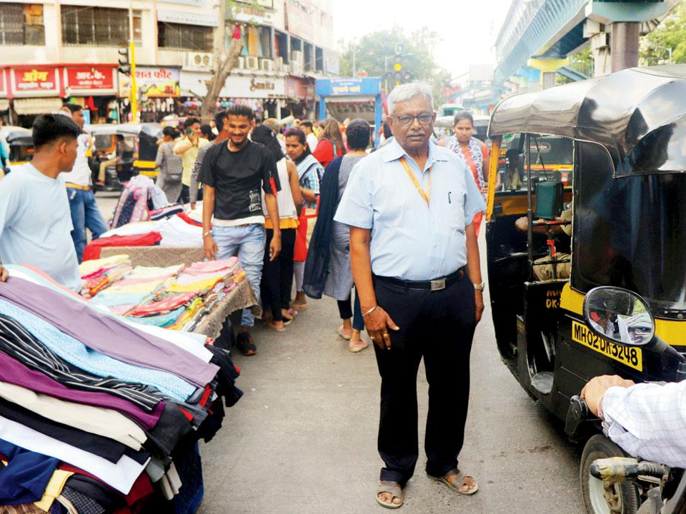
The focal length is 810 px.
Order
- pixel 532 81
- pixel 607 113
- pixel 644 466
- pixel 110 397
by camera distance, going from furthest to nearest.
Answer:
pixel 532 81
pixel 607 113
pixel 110 397
pixel 644 466

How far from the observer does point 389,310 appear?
405cm

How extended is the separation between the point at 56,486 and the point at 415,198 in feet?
6.95

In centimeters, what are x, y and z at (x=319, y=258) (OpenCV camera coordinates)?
(-20, 2, 703)

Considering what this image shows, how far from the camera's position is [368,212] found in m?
4.05

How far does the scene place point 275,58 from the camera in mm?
52863

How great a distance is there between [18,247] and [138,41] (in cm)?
3875

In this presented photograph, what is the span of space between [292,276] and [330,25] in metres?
69.7

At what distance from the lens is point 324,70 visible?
227 feet

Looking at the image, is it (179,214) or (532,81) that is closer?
(179,214)

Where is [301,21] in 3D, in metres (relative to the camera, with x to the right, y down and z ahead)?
(-3.08, -17.70, 60.78)

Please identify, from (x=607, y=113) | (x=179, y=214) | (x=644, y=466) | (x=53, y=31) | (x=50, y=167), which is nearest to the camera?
(x=644, y=466)

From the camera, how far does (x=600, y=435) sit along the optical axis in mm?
3668

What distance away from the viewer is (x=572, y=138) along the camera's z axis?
390cm

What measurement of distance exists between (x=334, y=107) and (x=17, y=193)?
98.0ft

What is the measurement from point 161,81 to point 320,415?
37936 mm

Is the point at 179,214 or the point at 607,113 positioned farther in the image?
the point at 179,214

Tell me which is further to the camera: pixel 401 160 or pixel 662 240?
pixel 401 160

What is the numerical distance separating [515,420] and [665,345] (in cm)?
294

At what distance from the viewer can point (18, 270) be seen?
377 centimetres

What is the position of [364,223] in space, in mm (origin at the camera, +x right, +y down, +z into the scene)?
(106, -167, 4061)

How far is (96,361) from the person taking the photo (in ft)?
10.9

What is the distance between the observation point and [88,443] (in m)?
2.83
